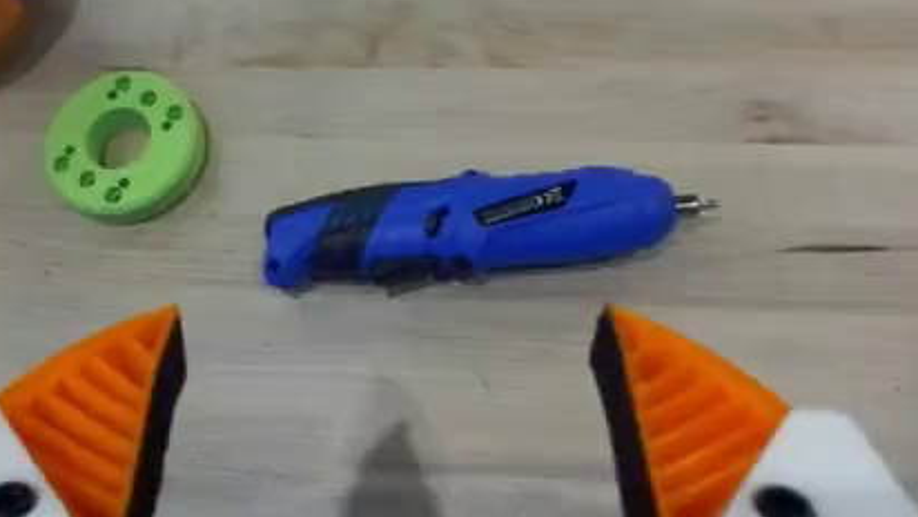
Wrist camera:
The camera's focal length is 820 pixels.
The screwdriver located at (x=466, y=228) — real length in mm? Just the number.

225

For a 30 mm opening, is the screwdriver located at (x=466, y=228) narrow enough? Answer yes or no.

no

